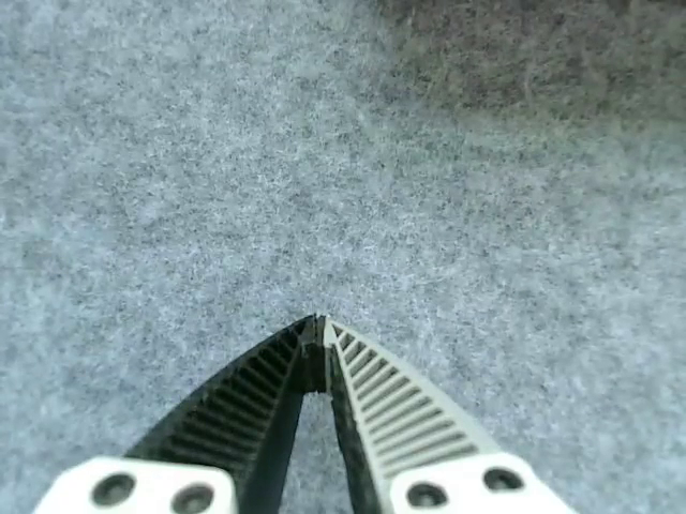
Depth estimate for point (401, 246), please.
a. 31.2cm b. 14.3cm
b
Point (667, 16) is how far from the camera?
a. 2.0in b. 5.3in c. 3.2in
b
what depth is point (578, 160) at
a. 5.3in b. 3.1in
a
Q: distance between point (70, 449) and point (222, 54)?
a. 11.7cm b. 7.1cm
a
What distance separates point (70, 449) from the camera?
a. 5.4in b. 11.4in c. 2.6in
a
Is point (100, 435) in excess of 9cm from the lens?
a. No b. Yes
b
